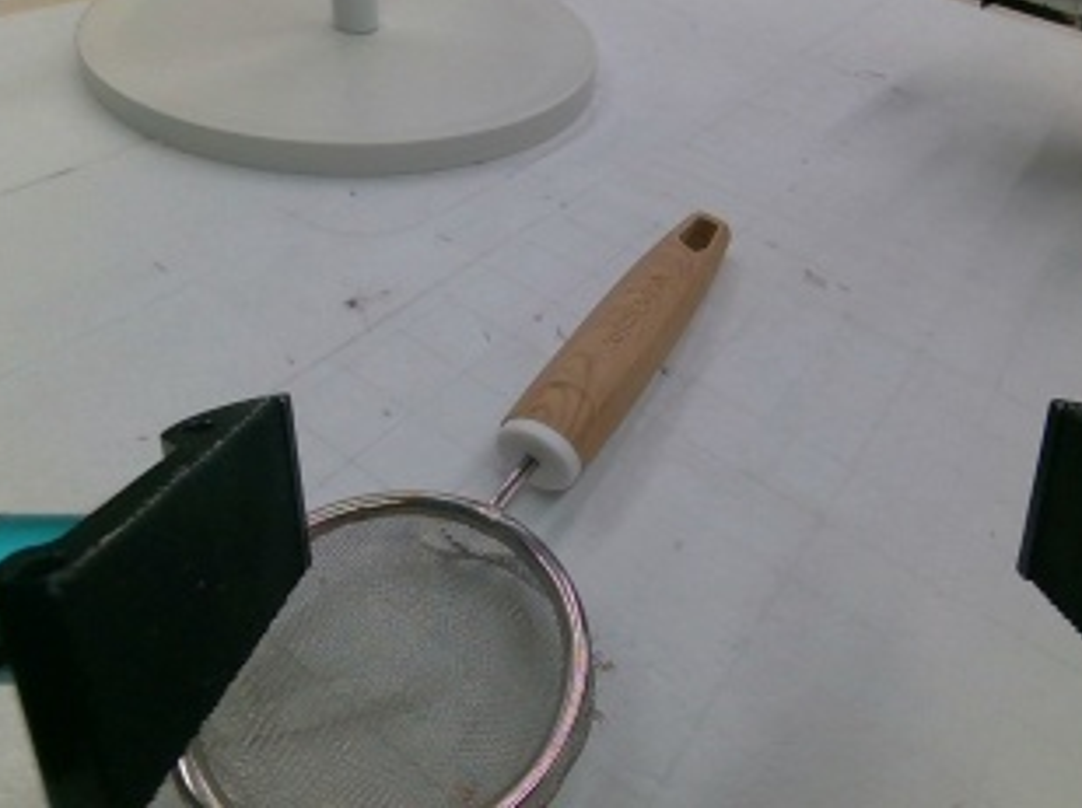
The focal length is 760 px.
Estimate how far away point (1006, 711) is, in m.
0.154
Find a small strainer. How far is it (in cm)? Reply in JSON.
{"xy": [411, 697], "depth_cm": 14.1}
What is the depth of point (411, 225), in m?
0.249
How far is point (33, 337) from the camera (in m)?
0.192
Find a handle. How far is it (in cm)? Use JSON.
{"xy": [569, 410], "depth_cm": 17.1}
